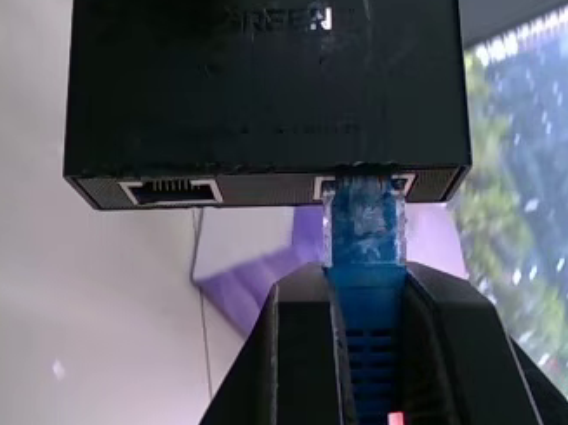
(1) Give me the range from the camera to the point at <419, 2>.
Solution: The camera is 0.106 m from the point at <419, 2>.
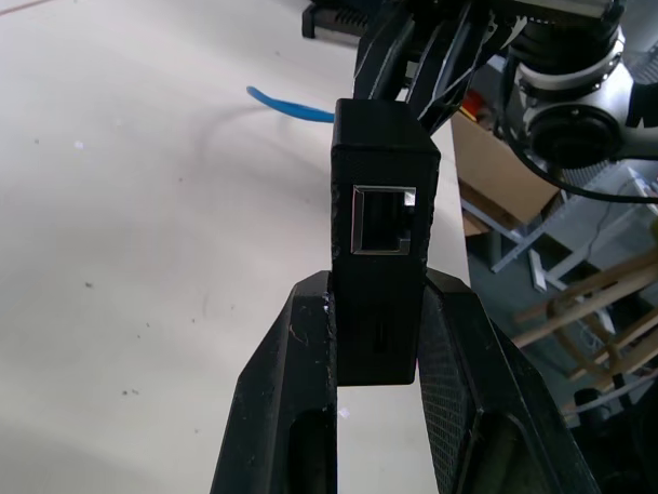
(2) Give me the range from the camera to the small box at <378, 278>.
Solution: The camera is 0.089 m from the small box at <378, 278>.
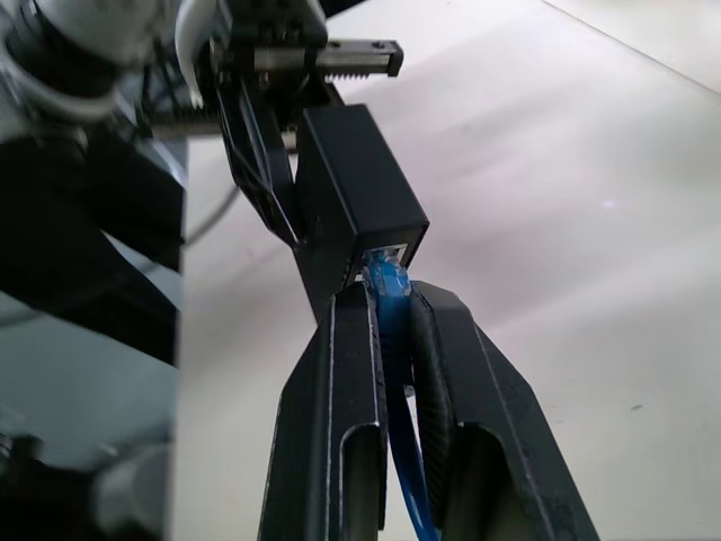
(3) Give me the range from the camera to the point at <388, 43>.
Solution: The camera is 0.177 m from the point at <388, 43>.
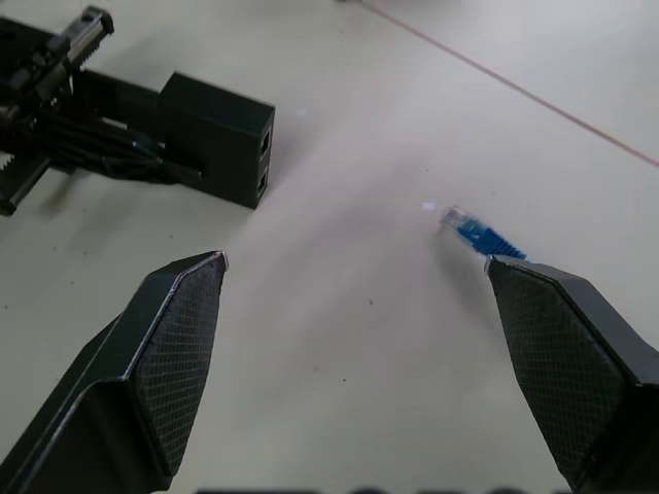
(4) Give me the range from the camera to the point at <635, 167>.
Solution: The camera is 0.201 m from the point at <635, 167>.
